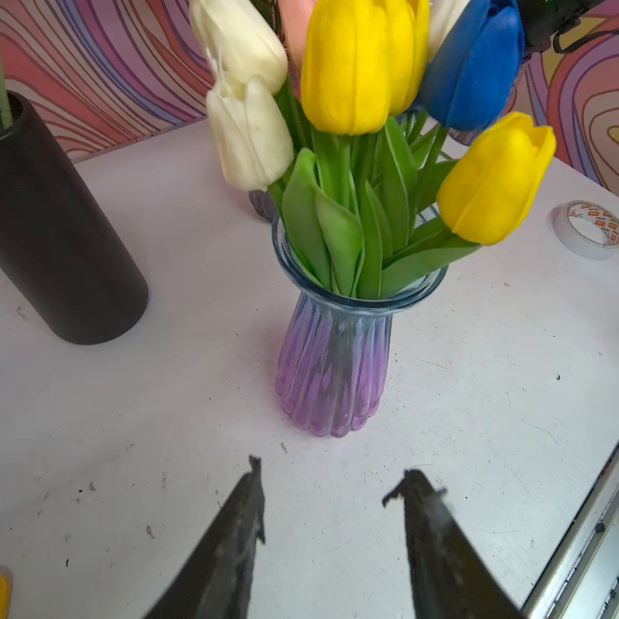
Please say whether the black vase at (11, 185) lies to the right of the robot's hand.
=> No
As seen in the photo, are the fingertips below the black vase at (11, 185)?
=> Yes.
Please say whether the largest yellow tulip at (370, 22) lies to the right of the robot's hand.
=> Yes
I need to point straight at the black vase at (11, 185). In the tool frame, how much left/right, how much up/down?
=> Move 21.4 centimetres to the left and 3.5 centimetres up.
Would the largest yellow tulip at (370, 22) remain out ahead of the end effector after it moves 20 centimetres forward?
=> No
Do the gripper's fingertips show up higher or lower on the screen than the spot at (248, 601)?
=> The gripper's fingertips are higher in the image.
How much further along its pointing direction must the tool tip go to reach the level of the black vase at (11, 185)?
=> 18.4 centimetres ahead.
